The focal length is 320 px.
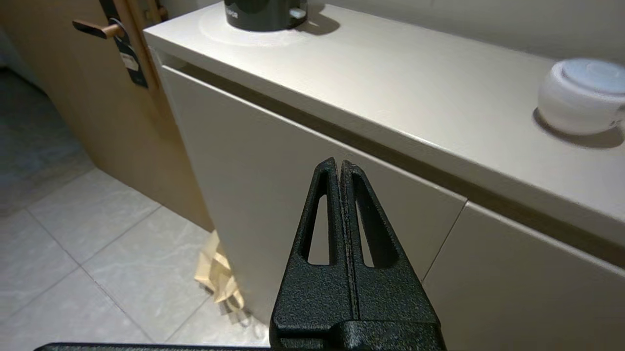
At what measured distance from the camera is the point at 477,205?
319mm

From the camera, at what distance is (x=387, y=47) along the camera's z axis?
1.455 ft

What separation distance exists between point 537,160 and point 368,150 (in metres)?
0.163

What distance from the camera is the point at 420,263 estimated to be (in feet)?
1.371

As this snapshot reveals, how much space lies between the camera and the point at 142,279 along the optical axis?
4.045 ft

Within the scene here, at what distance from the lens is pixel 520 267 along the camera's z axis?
32.6cm

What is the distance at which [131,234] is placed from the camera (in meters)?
1.373

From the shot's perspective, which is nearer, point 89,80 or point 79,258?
point 89,80

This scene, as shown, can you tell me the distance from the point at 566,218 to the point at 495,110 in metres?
0.131

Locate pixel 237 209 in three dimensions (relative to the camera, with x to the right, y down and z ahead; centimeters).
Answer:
(-16.0, 6.1, 66.8)

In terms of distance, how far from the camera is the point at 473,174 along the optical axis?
300 millimetres

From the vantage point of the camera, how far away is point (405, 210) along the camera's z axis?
377 millimetres

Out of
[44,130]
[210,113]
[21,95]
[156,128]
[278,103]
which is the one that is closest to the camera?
[278,103]

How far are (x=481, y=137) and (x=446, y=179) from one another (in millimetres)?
54

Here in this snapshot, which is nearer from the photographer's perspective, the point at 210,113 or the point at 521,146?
the point at 521,146

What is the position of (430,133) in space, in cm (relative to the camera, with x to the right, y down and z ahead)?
(11.9, -4.8, 32.0)

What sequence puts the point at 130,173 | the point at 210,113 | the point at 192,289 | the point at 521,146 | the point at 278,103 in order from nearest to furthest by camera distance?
the point at 521,146 < the point at 278,103 < the point at 210,113 < the point at 192,289 < the point at 130,173

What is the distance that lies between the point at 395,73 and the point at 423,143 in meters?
0.129

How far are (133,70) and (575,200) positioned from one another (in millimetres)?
963

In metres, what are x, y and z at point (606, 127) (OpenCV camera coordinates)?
(0.282, -0.051, 0.301)

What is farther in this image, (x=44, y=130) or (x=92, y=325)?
(x=44, y=130)

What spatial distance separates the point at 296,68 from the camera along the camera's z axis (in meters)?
0.412

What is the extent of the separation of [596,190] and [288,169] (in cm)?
34.6
